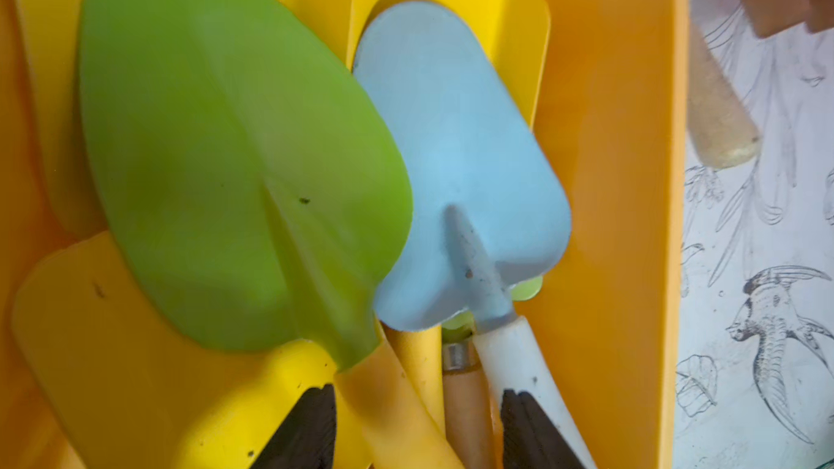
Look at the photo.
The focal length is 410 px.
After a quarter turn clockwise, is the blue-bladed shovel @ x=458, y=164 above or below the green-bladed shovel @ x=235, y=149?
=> below
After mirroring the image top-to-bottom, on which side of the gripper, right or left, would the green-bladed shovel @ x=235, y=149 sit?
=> left
